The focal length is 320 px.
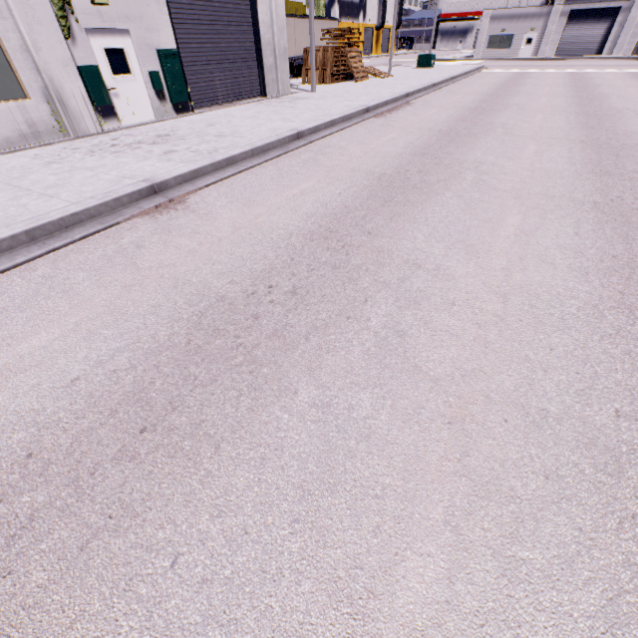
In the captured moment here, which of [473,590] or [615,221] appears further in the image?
[615,221]

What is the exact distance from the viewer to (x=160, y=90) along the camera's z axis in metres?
11.7

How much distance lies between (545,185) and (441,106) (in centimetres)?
1033

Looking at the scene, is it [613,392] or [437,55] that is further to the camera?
[437,55]

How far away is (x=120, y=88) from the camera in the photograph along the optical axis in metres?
10.6

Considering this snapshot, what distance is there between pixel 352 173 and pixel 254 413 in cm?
601

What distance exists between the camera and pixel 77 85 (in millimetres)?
9367

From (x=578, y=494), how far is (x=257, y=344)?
8.35 feet

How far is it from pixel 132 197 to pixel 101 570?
5.64 meters

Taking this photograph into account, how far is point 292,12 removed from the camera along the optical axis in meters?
31.0

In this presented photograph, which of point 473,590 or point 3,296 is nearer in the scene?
point 473,590

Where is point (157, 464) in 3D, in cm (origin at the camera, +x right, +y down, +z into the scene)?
(-109, 98, 216)

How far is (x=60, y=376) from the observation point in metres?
2.76

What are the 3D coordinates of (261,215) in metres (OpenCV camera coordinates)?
(-0.95, -1.71, 5.29)

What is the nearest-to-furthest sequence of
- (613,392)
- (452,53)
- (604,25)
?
(613,392) < (604,25) < (452,53)

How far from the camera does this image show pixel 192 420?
7.89 ft

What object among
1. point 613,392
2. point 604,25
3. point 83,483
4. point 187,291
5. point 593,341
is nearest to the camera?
point 83,483

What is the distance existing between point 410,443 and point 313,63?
19.2m

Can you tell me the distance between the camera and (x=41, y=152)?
801 centimetres

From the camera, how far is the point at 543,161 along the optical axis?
721cm

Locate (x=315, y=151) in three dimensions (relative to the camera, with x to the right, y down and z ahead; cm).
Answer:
(-9, -446, 847)

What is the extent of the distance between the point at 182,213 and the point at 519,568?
5936 mm

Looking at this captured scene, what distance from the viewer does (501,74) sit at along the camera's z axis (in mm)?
25812
